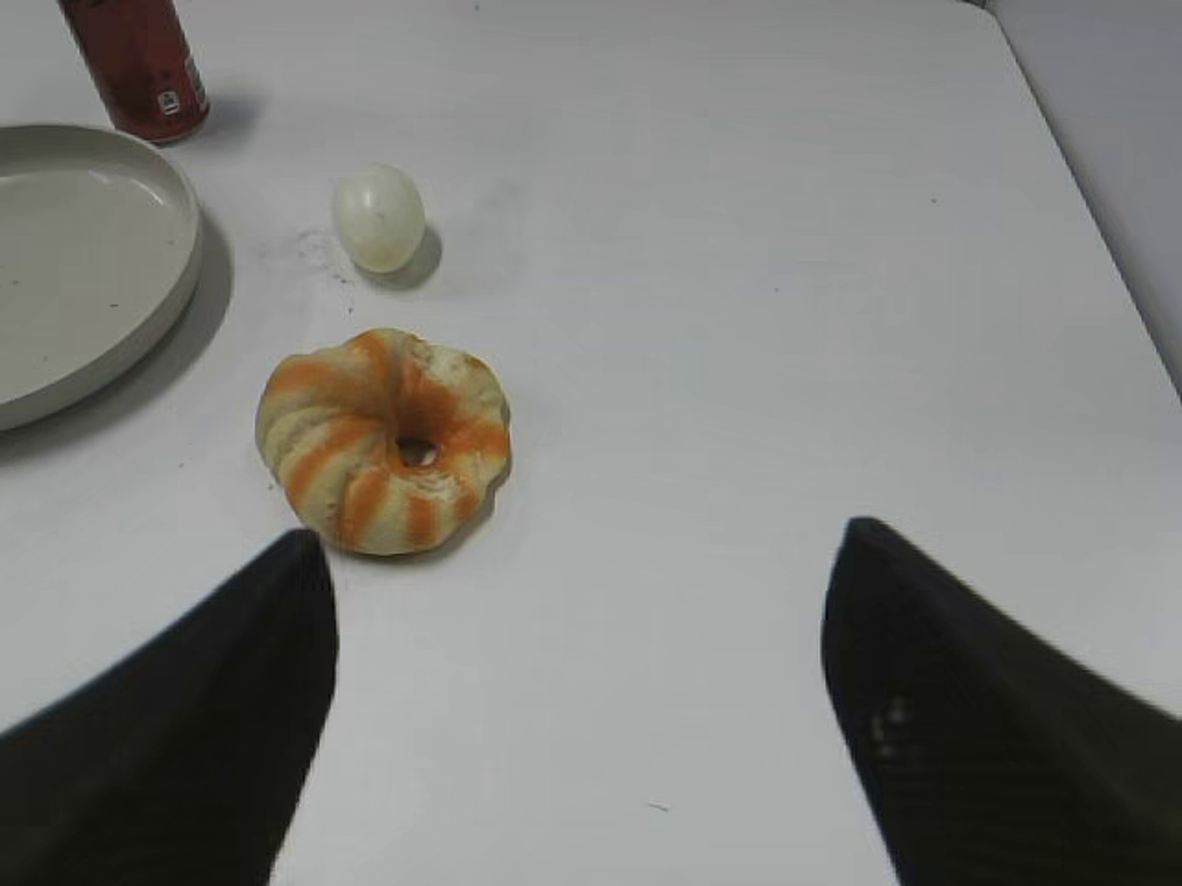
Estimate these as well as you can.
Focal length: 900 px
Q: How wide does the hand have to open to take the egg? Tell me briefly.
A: The estimated width of the egg is 45 mm.
